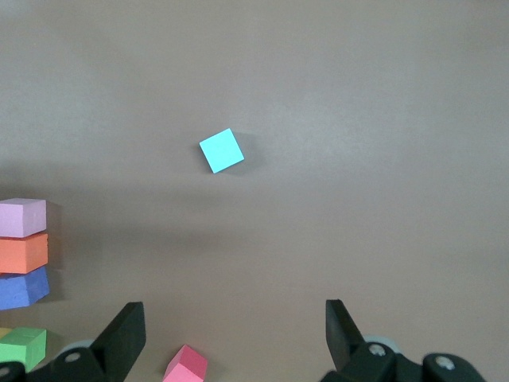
**Question:** If a robot asked for the item further right, in the camera's view, chose wrongly, which did it take, the pink block at (188, 365) or the purple block at (21, 215)?
**Answer:** the purple block

**Question:** If you average the pixel positions of the purple block at (21, 215) and the blue block at (221, 150), is the result to the right or left of the purple block at (21, 215)?
**Answer:** right

**Question:** Suppose a haze effect is added that grows stronger toward the bottom of the picture; which of the blue block at (221, 150) or the pink block at (188, 365) looks hazier?
**Answer:** the pink block

**Question:** Cropping slivers off the image's lower edge, which object is lost sooner, the purple block at (21, 215) or the pink block at (188, 365)?
**Answer:** the pink block

